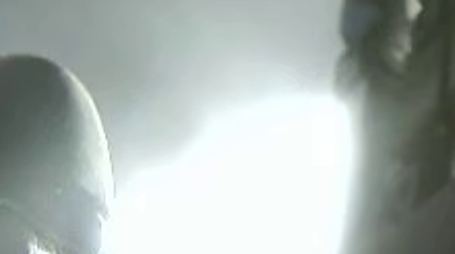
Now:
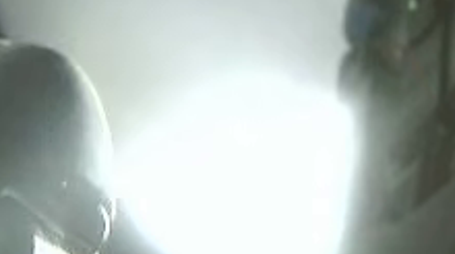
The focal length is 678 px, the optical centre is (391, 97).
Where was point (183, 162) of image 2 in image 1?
[158, 204]
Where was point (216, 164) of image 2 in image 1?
[189, 202]
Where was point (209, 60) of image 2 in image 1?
[170, 103]
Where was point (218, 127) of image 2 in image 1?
[186, 165]
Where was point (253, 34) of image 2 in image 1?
[206, 73]
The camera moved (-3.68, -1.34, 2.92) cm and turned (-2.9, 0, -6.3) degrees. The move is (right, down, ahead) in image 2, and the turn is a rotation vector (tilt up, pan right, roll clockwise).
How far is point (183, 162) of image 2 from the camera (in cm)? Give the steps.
In image 1: (158, 204)
Lens distortion: small
Without the rotation = (158, 204) rotated by (2.9, 0, 6.3) degrees = (151, 143)
Parallax in x = 151 - 183 = -32 px
Pixels from centre = 151 - 391 = -240 px
Depth = (focal length × move right - pixels from centre × move ahead) / parallax = (678 × (-3.68) - (-240) × 2.92) / (-32) = (-2495.04 - (-700.8)) / (-32) = -1794.24 / (-32) = 56.1 cm
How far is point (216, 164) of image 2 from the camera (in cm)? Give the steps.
In image 1: (189, 202)
Lens distortion: small
Without the rotation = (189, 202) rotated by (2.9, 0, 6.3) degrees = (182, 145)
Parallax in x = 182 - 216 = -34 px
Pixels from centre = 182 - 391 = -209 px
Depth = (focal length × move right - pixels from centre × move ahead) / parallax = (678 × (-3.68) - (-209) × 2.92) / (-34) = (-2495.04 - (-610.28)) / (-34) = -1884.76 / (-34) = 55.4 cm
